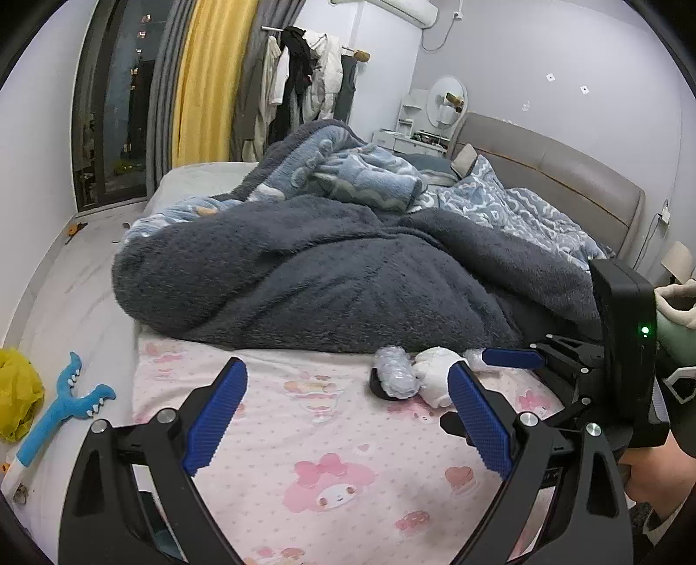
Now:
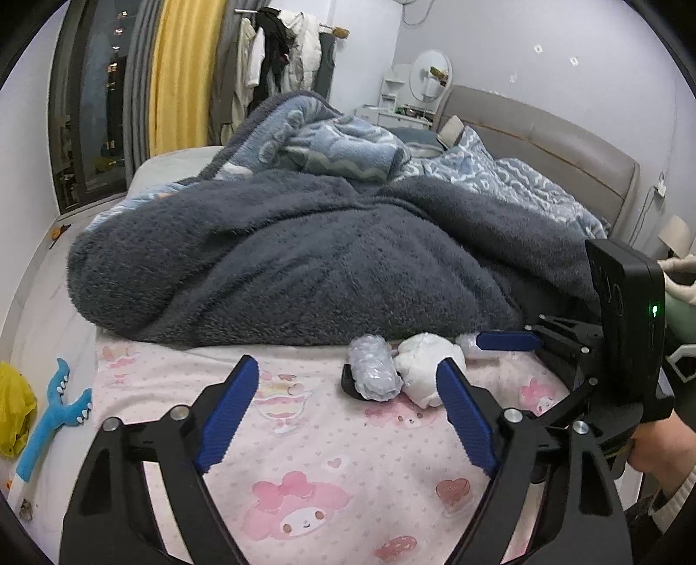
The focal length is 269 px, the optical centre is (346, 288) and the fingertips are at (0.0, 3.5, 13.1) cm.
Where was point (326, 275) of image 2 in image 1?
[359, 294]
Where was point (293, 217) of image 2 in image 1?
[330, 242]
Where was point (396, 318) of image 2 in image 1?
[415, 333]
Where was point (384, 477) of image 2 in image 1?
[403, 461]
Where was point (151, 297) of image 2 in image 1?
[205, 302]
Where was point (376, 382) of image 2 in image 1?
[400, 382]
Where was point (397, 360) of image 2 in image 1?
[415, 367]
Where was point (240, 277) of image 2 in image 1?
[288, 291]
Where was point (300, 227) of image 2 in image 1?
[336, 251]
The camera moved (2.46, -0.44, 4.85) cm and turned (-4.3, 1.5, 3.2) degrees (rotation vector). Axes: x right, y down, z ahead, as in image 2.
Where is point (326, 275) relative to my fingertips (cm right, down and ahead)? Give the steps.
Match in image 1: (359, 294)
Lens distortion: small
With the camera's turn undone = (359, 294) rotated by (4.3, -1.5, -3.2) degrees = (352, 273)
Parallax in x = 352 - 326 = 26 px
Pixels from centre = 352 - 346 = 6 px
Depth = (focal length × move right - pixels from centre × move ahead) / parallax = (269 × 2.46 - 6 × 4.85) / 26 = (661.74 - 29.1) / 26 = 632.64 / 26 = 24.3 cm
Right of the camera = (x - centre x) × depth / focal length = (326 - 346) × 24.3 / 269 = -1.8 cm
Down from the camera = (y - centre y) × depth / focal length = (275 - 288) × 24.3 / 269 = -1.2 cm
Offset = (right, down, depth) - fingertips = (-1.8, -1.2, 24.3) - (0.0, 3.5, 13.1) = (-1.8, -4.7, 11.2) cm
Would the fingertips close on that exact spot? no
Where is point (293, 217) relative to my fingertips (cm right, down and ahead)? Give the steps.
Match in image 1: (330, 242)
Lens distortion: too large to triangulate
Depth ≈ 28.7 cm
Right of the camera ≈ -5.9 cm
Down from the camera ≈ -7.9 cm
Offset = (right, down, depth) - fingertips = (-5.9, -7.9, 28.7) - (0.0, 3.5, 13.1) = (-5.9, -11.4, 15.6) cm
Would the fingertips close on that exact spot? no
